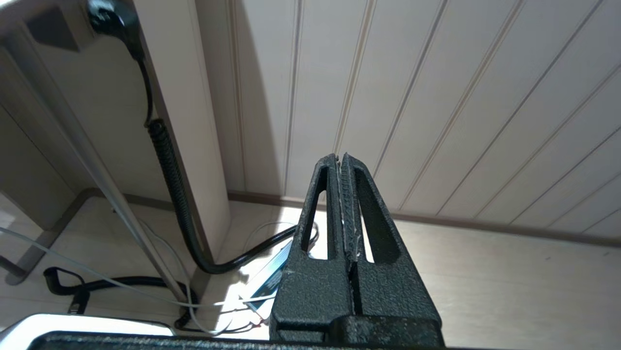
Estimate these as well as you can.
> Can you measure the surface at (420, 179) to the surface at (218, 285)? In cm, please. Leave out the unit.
58.5
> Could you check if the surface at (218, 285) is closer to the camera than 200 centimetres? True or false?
true
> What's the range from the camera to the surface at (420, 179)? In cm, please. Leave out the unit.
78.0
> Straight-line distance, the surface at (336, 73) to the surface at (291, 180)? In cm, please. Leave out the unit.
35.6
